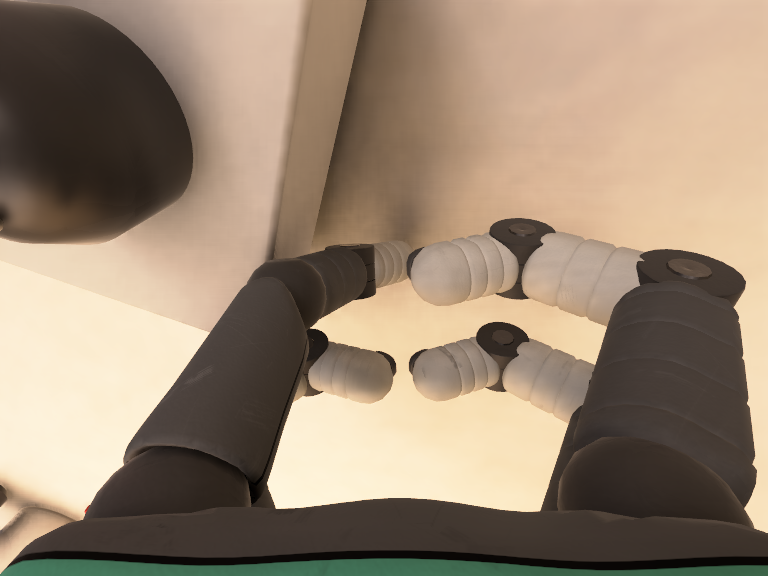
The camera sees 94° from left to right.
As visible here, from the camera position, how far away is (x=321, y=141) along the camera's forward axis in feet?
0.317

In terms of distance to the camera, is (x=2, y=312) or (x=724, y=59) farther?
(x=2, y=312)

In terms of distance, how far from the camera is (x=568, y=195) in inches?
4.85

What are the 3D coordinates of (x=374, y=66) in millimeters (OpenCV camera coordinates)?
(-3, -69, 110)

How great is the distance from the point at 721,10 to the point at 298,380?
13.8 cm

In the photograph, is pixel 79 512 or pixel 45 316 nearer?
pixel 45 316

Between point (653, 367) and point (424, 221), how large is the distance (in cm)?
9.7

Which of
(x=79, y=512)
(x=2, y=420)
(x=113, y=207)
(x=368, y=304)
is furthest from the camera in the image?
(x=79, y=512)

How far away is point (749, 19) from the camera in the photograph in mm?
91

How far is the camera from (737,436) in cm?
4.3

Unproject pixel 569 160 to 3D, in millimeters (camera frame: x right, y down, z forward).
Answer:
(61, -42, 117)

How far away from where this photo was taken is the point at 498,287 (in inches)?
3.47

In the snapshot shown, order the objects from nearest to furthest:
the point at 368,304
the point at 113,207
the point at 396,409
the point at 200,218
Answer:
the point at 113,207 → the point at 200,218 → the point at 368,304 → the point at 396,409

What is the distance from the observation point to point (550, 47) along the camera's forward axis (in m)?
0.101

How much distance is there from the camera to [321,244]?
150 mm

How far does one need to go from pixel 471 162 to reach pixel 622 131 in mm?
46

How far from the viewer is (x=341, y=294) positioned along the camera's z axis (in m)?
0.095

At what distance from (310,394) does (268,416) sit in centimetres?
6.4

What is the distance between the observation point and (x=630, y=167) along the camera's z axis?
0.378ft

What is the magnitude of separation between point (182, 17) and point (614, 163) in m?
0.122

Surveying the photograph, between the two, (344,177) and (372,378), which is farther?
(344,177)

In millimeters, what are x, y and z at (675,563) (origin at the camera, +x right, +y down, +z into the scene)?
(24, 23, 29)
